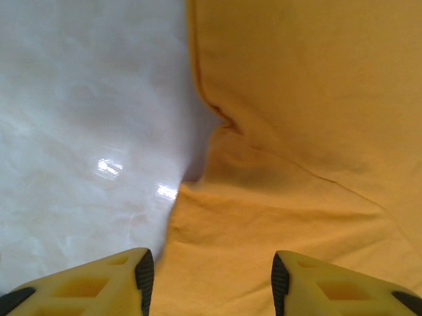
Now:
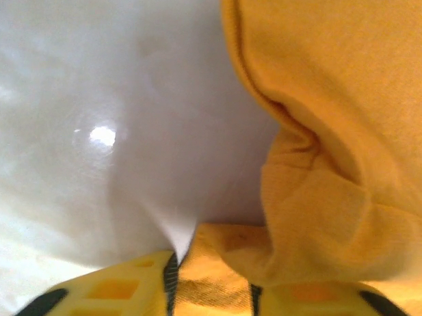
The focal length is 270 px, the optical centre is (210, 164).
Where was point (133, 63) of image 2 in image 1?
[150, 91]
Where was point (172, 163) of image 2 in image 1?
[169, 144]
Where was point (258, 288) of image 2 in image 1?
on the gripper
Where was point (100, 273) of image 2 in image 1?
on the gripper
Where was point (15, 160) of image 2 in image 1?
[83, 142]
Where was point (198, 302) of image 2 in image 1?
[182, 241]
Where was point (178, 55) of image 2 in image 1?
[172, 87]
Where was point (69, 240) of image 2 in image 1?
[106, 194]
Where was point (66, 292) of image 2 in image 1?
on the gripper
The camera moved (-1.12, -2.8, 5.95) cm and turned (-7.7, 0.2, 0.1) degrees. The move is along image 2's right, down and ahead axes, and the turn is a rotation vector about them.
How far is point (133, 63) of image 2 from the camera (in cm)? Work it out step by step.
Match in image 1: (150, 91)
Lens distortion: small
Without the rotation = (150, 91) rotated by (7.7, -0.2, -0.1) degrees = (146, 50)
Parallax in x = 146 − 133 = 13 px
Pixels from centre = 146 − 210 = -64 px
Depth = (focal length × move right − pixels from centre × move ahead) ÷ parallax = (270 × (-1.12) − (-64) × 5.95) ÷ 13 = (-302.4 − (-380.8)) ÷ 13 = 78.4 ÷ 13 = 6.0 cm
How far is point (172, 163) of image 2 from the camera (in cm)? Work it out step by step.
Match in image 1: (169, 144)
Lens distortion: small
Without the rotation = (169, 144) rotated by (7.7, -0.2, -0.1) degrees = (167, 107)
Parallax in y = 107 − 163 = -56 px
Pixels from centre = 107 − 164 = -57 px
Depth = (focal length × move down − pixels from centre × move ahead) ÷ parallax = (270 × (-2.8) − (-57) × 5.95) ÷ (-56) = (-756 − (-339.15)) ÷ (-56) = -416.85 ÷ (-56) = 7.4 cm
